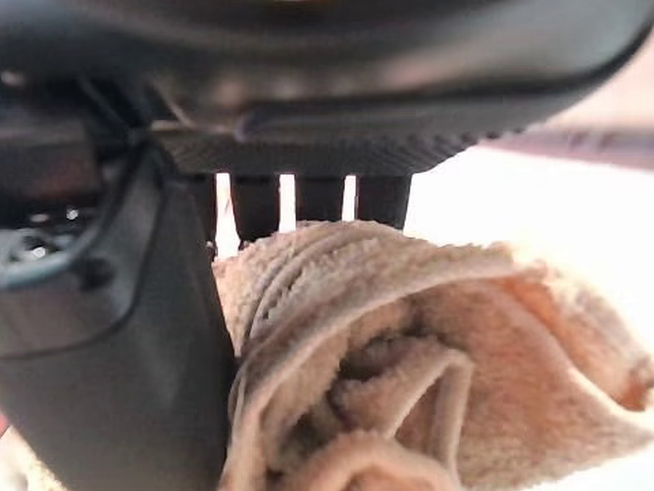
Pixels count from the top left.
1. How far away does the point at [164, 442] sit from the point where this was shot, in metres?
0.060 m
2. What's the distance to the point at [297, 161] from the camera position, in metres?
0.080 m
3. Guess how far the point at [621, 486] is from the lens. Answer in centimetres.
14.9 cm
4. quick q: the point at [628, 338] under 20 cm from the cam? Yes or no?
yes
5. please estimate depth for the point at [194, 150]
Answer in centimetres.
7.2 cm
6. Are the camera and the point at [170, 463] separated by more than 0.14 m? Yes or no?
no
